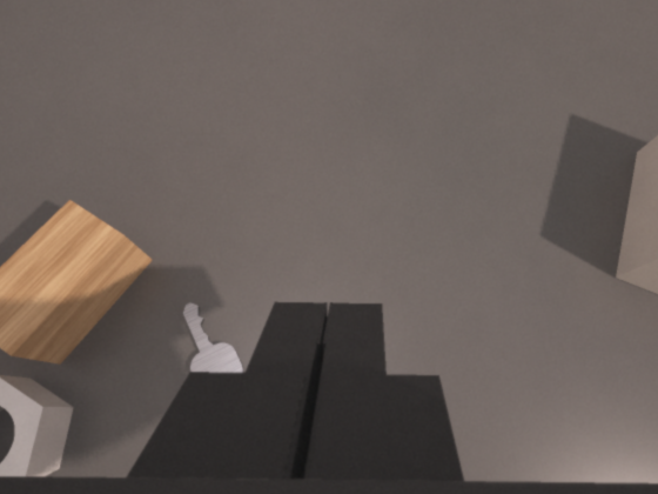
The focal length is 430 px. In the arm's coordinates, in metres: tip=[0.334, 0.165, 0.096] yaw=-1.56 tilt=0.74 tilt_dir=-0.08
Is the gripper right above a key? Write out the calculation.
Key: pixel (209, 351)
Going straight down, the gripper lands at: (327, 356)
Error right in the image ≈ -0.050 m
Error up in the image ≈ 0.001 m
Image right, in the arm's axes = (cos(yaw), sin(yaw)) = (cos(-1.56), sin(-1.56)) = (0.011, -1.000)
Image up, in the arm's axes = (-sin(yaw), cos(yaw)) = (1.000, 0.011)
Move = error right × image right + error up × image up = -0.050 × (0.011, -1.000) + 0.001 × (1.000, 0.011) = (0.000, 0.050) m
Goal = tip + move = (0.334, 0.165) + (0.000, 0.050) = (0.334, 0.215) m
Length of the move = √(0.000² + 0.050²) = 0.050 m
Lined up (within 0.02 m)? 0.050 ≥ 0.02, so no
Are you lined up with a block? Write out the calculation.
Block: pixel (62, 285)
Going straight down, the gripper lands at: (327, 356)
Error right in the image ≈ -0.100 m
Error up in the image ≈ 0.020 m
Image right, in the arm's axes = (cos(yaw), sin(yaw)) = (cos(-1.56), sin(-1.56)) = (0.011, -1.000)
Image up, in the arm's axes = (-sin(yaw), cos(yaw)) = (1.000, 0.011)
Move = error right × image right + error up × image up = -0.100 × (0.011, -1.000) + 0.020 × (1.000, 0.011) = (0.019, 0.100) m
Goal = tip + move = (0.334, 0.165) + (0.019, 0.100) = (0.353, 0.265) m
Length of the move = √(0.019² + 0.100²) = 0.102 m
Lined up (within 0.02 m)? 0.102 ≥ 0.02, so no
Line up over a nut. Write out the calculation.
Nut: pixel (33, 426)
Going straight down, the gripper lands at: (327, 356)
Error right in the image ≈ -0.102 m
Error up in the image ≈ -0.029 m
Image right, in the arm's axes = (cos(yaw), sin(yaw)) = (cos(-1.56), sin(-1.56)) = (0.011, -1.000)
Image up, in the arm's axes = (-sin(yaw), cos(yaw)) = (1.000, 0.011)
Move = error right × image right + error up × image up = -0.102 × (0.011, -1.000) + (-0.029) × (1.000, 0.011) = (-0.030, 0.102) m
Goal = tip + move = (0.334, 0.165) + (-0.030, 0.102) = (0.304, 0.267) m
Length of the move = √((-0.030)² + 0.102²) = 0.106 m
Lined up already (within 0.02 m)? 0.106 ≥ 0.02, so no
